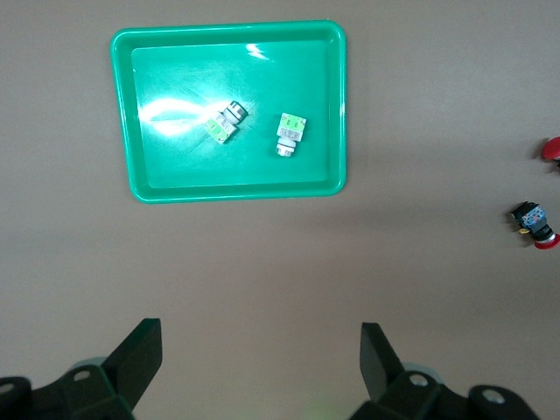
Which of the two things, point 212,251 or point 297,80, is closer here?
point 297,80

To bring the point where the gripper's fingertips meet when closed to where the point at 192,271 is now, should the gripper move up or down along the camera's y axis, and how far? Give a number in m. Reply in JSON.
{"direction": "down", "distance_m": 0.038}

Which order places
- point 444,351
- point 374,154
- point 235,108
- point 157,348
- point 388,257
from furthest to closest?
point 444,351 → point 388,257 → point 374,154 → point 235,108 → point 157,348

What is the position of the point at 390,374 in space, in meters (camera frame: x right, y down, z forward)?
(0.037, 0.054, 0.114)

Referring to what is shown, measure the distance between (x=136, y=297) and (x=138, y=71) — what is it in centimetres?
37.4

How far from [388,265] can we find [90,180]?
51.8 centimetres

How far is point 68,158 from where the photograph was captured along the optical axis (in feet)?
1.758

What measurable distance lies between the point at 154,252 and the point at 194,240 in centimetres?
7.3

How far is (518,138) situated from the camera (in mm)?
546

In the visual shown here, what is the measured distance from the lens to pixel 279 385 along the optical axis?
646 mm

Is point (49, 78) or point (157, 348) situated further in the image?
point (49, 78)

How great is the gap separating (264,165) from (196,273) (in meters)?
0.221

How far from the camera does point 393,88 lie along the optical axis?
0.523 metres

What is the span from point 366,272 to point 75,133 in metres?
0.528

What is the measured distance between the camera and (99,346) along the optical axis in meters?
0.617

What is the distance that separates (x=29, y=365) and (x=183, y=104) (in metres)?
0.558

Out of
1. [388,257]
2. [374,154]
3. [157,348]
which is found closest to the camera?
[157,348]

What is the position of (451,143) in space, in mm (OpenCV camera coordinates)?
(272, -113, 545)

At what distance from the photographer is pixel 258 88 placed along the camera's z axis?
20.41 inches

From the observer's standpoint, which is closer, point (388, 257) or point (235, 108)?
point (235, 108)

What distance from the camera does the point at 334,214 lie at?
569 mm

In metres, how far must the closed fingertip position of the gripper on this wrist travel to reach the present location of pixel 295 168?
0.408

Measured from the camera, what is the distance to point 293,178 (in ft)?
1.811

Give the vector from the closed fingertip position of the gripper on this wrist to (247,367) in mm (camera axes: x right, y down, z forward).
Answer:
(-56, 226, 470)

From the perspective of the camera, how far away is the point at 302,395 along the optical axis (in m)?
0.653

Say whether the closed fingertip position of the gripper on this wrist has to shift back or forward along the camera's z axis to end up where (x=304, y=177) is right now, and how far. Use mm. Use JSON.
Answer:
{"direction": "forward", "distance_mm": 388}

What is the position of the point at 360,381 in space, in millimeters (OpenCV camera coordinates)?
(150, 324, 649)
